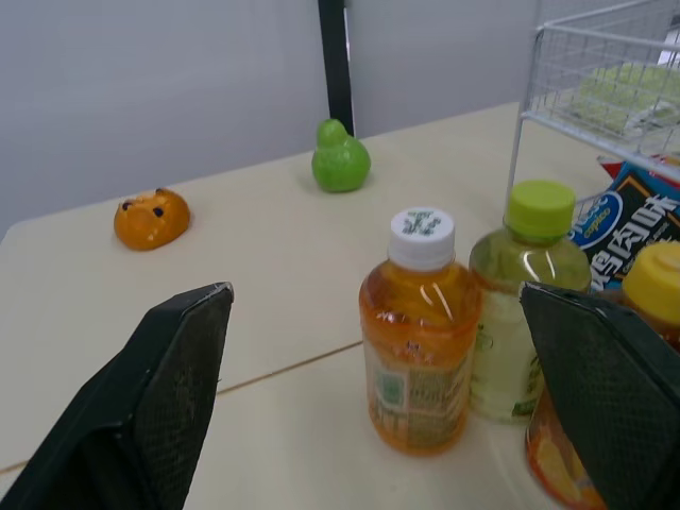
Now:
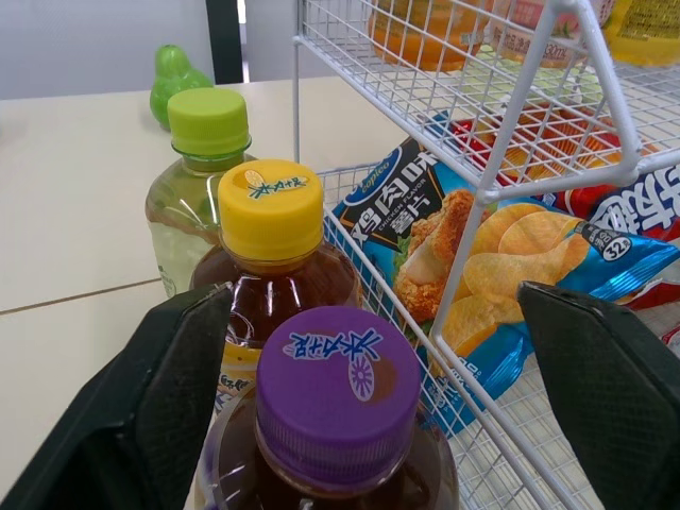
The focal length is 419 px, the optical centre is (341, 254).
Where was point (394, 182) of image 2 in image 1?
[626, 226]
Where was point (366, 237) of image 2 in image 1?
[607, 278]
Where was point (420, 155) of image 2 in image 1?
[649, 201]
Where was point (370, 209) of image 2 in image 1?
[603, 253]
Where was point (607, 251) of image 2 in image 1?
out of view
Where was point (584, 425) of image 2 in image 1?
on the gripper
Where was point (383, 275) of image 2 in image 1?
hidden
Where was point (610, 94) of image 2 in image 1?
out of view
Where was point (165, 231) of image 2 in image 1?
[502, 298]
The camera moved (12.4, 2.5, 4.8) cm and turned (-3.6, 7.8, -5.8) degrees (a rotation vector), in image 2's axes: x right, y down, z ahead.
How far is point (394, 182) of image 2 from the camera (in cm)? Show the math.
Match in image 1: (626, 226)
Lens distortion: small
Corrected for the turn = (626, 226) rotated by (3.6, -7.8, 5.8) degrees = (553, 227)
Disparity in x = 553 - 394 = 159 px
Pixels from centre = 553 - 341 = 212 px
Depth = (focal length * move right - pixels from centre * move ahead) / disparity = (419 * 12.4 - 212 * 4.8) / 159 = (5195.6 - 1017.6) / 159 = 4178 / 159 = 26.3 cm
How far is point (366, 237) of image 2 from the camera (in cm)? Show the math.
Match in image 1: (607, 278)
Lens distortion: small
Corrected for the turn = (607, 278) rotated by (3.6, -7.8, 5.8) degrees = (530, 273)
Disparity in x = 530 - 366 = 164 px
Pixels from centre = 530 - 341 = 189 px
Depth = (focal length * move right - pixels from centre * move ahead) / disparity = (419 * 12.4 - 189 * 4.8) / 164 = (5195.6 - 907.2) / 164 = 4288.4 / 164 = 26.1 cm
